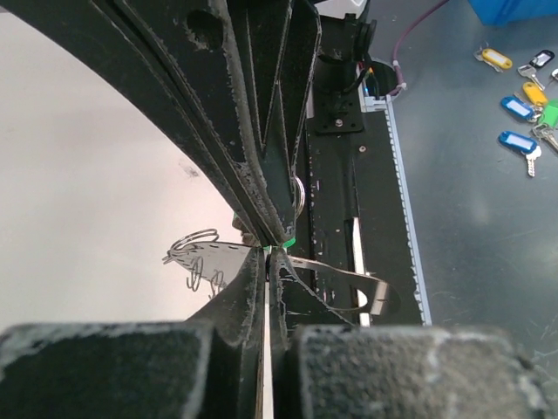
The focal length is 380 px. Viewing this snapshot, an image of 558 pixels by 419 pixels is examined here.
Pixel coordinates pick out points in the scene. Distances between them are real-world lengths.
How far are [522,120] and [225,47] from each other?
0.595 m

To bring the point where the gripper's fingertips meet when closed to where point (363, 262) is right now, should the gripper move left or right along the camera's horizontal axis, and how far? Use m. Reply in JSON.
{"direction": "right", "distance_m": 0.108}

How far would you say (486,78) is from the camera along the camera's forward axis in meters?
0.584

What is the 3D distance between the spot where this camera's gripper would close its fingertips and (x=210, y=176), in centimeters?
4.9

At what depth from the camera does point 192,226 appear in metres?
0.503

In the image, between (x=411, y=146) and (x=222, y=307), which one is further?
(x=411, y=146)

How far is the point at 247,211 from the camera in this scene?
122mm

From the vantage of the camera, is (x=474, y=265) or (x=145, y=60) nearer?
(x=145, y=60)

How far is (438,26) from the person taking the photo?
0.644 meters

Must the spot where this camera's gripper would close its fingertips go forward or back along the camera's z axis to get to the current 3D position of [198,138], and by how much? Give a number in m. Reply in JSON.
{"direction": "back", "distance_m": 0.047}

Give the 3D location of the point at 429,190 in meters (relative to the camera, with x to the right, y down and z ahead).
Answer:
(0.200, -0.025, 0.503)

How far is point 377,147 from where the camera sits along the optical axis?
21.10 inches

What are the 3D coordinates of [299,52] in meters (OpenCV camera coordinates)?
(0.007, -0.054, 0.130)

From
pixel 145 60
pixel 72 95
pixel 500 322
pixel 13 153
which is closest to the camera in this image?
pixel 145 60

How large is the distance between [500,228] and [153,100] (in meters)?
0.492

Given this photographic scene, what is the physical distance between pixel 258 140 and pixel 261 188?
0.048ft

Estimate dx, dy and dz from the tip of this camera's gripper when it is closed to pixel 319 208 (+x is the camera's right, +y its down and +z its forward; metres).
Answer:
(0.058, -0.020, 0.352)

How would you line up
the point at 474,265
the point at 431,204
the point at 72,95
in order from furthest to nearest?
the point at 72,95
the point at 431,204
the point at 474,265

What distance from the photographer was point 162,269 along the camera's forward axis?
478 mm

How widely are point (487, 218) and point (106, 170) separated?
0.532 m

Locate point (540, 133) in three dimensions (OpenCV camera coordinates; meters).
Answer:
(0.368, -0.106, 0.529)

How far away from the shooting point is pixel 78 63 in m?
0.659

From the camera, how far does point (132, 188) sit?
53.5 cm

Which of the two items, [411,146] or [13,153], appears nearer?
[411,146]

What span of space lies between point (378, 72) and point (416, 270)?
326mm

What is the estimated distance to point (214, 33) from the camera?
80 millimetres
